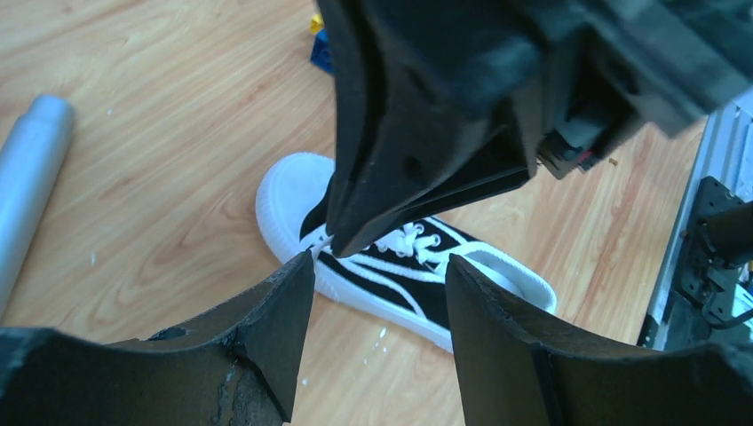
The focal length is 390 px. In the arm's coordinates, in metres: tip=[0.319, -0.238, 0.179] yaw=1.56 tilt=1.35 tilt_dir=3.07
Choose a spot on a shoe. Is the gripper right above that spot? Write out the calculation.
Shoe: at (385, 281)
Spot straight below the gripper: (379, 261)
Offset right in the picture ≈ 0.034 m
Offset up in the picture ≈ 0.028 m, ignoring height (the point only appears below the landing spot because of the viewpoint)
Picture right, in the arm's axes = (cos(yaw), sin(yaw)) = (cos(1.56), sin(1.56)) = (0.011, 1.000)
Picture up, in the arm's axes = (-sin(yaw), cos(yaw)) = (-1.000, 0.011)
Move = offset right · picture right + offset up · picture up = 0.034 · (0.011, 1.000) + 0.028 · (-1.000, 0.011) = (-0.028, 0.034) m
Target = tip + move = (0.319, -0.238) + (-0.028, 0.034) = (0.291, -0.204) m
Distance to move = √((-0.028)² + 0.034²) = 0.044 m
Lined up (within 0.02 m)? 0.044 ≥ 0.02, so no
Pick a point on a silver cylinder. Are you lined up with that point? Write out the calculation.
Silver cylinder: at (37, 142)
Spot straight below the gripper: (379, 261)
Offset right in the picture ≈ -0.213 m
Offset up in the picture ≈ 0.112 m
Picture right, in the arm's axes = (cos(yaw), sin(yaw)) = (cos(1.56), sin(1.56)) = (0.011, 1.000)
Picture up, in the arm's axes = (-sin(yaw), cos(yaw)) = (-1.000, 0.011)
Move = offset right · picture right + offset up · picture up = -0.213 · (0.011, 1.000) + 0.112 · (-1.000, 0.011) = (-0.114, -0.212) m
Target = tip + move = (0.319, -0.238) + (-0.114, -0.212) = (0.205, -0.450) m
Distance to move = √((-0.114)² + (-0.212)²) = 0.241 m
Lined up (within 0.02 m)? 0.241 ≥ 0.02, so no
